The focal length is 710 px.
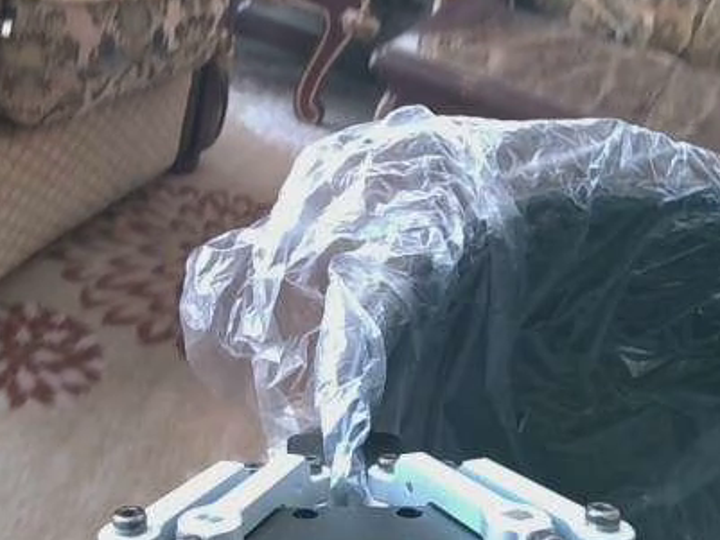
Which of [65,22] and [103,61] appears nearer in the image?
[65,22]

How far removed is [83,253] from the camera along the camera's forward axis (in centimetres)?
111.4

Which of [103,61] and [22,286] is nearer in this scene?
[103,61]

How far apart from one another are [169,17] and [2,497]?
647 millimetres

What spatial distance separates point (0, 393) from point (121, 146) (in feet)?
1.54

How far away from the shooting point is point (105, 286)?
1057 mm

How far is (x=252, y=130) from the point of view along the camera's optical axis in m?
1.84

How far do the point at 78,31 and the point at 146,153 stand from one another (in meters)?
0.46

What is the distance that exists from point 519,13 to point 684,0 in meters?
1.11

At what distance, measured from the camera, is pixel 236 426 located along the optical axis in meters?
0.89

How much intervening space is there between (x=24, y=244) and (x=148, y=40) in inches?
12.87

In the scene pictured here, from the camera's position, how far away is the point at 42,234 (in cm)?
98.3

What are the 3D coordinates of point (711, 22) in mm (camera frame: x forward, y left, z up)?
(2136, -1016, 718)

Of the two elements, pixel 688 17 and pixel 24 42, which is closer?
pixel 24 42

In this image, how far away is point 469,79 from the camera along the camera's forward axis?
632 mm

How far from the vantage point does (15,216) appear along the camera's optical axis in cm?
89.3

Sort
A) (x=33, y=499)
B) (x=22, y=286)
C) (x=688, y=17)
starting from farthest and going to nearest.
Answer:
(x=688, y=17)
(x=22, y=286)
(x=33, y=499)

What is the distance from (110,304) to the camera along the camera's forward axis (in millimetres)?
1027

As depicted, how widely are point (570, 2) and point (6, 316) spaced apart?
1.46 m

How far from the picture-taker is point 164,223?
1.28m

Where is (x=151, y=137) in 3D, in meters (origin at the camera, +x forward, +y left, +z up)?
(1.232, 0.369, 0.235)

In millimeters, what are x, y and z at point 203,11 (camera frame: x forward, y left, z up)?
(1061, 237, 391)

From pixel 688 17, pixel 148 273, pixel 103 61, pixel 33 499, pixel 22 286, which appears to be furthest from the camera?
pixel 688 17
